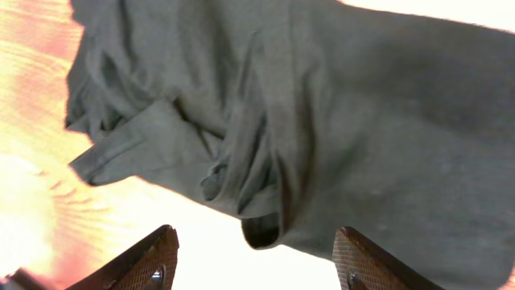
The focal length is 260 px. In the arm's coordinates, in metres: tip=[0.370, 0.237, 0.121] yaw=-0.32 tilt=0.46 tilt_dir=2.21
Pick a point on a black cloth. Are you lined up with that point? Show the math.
Black cloth: at (315, 112)
Where the gripper would land: (303, 178)
Gap right in the image ≈ 0.005 m
Gap up in the image ≈ 0.043 m
Image right, in the arm's axes = (cos(yaw), sin(yaw)) = (cos(-0.32), sin(-0.32)) = (0.949, -0.315)
Image up, in the arm's axes = (-sin(yaw), cos(yaw)) = (0.315, 0.949)
Move = gap right · image right + gap up · image up = 0.005 · (0.949, -0.315) + 0.043 · (0.315, 0.949) = (0.018, 0.039) m
New position = tip + move = (0.370, 0.237) + (0.018, 0.039) = (0.388, 0.276) m
Distance to move = √(0.018² + 0.039²) = 0.043 m
Lined up (within 0.02 m)? 0.043 ≥ 0.02, so no
